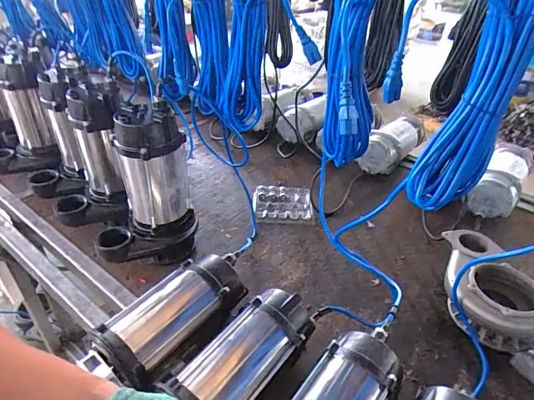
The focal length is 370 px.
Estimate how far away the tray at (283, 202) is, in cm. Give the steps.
Endpoints: (252, 203), (312, 205)
Actual span: about 16.8 cm
Apparent span = sqrt((312 - 252)^2 + (205 - 203)^2) = 60 px
Depth = focal length * actual span / apparent span = 370 * 16.8 / 60 = 103.6 cm
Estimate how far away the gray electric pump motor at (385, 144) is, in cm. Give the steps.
Endpoints: (362, 170), (416, 117)
Actual span: about 25.0 cm
Apparent span = sqrt((416 - 362)^2 + (170 - 117)^2) = 76 px
Depth = focal length * actual span / apparent span = 370 * 25.0 / 76 = 121.7 cm
